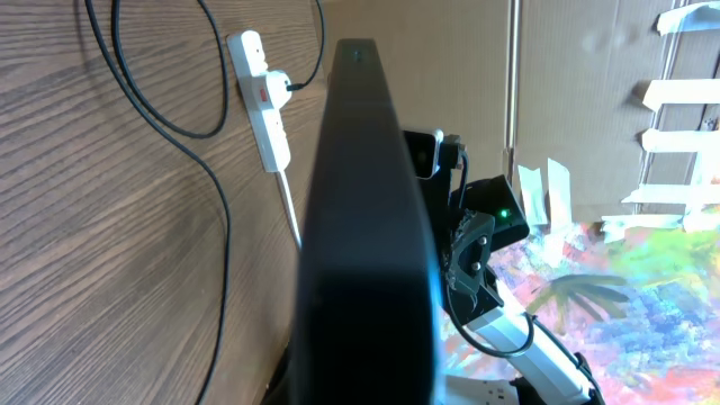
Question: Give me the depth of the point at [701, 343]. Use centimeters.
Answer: Its depth is about 106.8cm.

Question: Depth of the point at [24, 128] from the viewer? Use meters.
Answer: Roughly 0.251m from the viewpoint.

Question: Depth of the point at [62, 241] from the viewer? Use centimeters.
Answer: Maybe 27.2cm.

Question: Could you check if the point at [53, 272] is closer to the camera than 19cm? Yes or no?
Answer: no

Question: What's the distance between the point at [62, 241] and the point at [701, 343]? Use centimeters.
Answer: Around 151.4cm, point to point.

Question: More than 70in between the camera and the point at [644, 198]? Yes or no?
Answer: no

